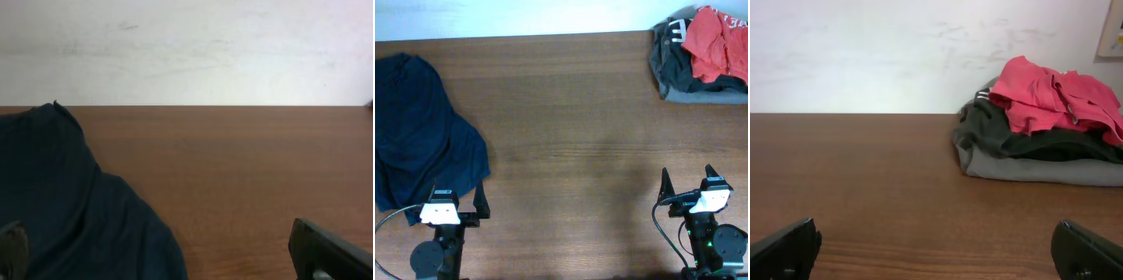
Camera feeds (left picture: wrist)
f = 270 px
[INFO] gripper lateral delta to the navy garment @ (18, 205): left by 16.6 cm
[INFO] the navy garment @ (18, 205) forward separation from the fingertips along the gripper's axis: 17.5 cm
